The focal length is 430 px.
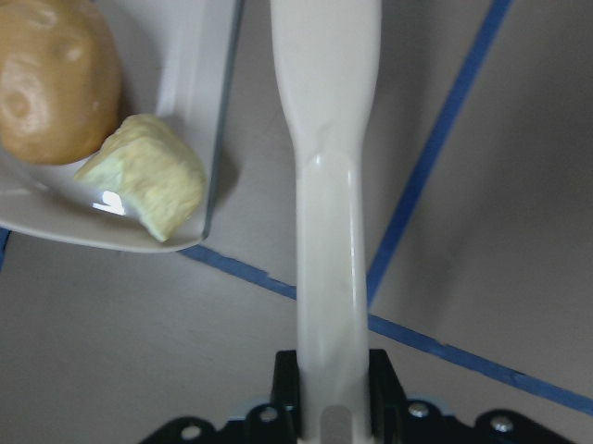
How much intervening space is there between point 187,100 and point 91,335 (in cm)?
18.5

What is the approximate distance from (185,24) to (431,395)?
296 millimetres

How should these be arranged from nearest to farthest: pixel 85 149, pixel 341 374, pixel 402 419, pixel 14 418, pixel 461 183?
pixel 402 419 → pixel 341 374 → pixel 85 149 → pixel 461 183 → pixel 14 418

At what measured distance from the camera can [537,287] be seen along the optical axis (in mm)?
279

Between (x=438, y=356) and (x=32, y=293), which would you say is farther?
(x=32, y=293)

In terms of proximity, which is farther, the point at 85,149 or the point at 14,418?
the point at 14,418

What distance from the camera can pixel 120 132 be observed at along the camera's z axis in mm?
245

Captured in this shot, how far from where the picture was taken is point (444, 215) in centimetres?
27.7

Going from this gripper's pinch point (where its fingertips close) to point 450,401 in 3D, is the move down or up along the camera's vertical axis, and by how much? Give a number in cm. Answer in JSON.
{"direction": "down", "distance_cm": 6.7}

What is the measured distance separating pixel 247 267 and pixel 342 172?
0.165 m

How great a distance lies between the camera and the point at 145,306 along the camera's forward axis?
0.308 metres

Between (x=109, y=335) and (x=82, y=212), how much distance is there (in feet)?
0.302

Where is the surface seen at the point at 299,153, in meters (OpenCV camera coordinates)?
(0.000, -0.024, 0.148)

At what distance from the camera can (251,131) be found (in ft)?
0.920

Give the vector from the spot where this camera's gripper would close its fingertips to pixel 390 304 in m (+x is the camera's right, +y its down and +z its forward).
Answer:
(0.050, -0.002, 0.130)

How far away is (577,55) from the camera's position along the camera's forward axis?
254 mm

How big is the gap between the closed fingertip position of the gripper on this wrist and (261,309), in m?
0.145

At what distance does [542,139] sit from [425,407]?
0.215 m

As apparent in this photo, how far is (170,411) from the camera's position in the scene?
32.0cm

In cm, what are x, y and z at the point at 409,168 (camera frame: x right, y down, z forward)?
(7.0, -3.4, 27.5)

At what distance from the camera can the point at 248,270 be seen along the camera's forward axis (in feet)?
0.971

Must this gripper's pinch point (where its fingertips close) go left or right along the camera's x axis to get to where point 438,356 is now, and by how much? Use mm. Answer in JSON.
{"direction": "right", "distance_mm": 83}

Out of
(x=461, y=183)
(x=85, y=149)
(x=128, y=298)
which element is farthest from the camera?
(x=128, y=298)

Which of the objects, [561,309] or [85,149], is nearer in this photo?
[85,149]

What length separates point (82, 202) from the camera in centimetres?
29.9

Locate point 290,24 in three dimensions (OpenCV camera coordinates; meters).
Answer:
(-0.003, -0.068, 0.148)

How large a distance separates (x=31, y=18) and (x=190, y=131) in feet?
0.338
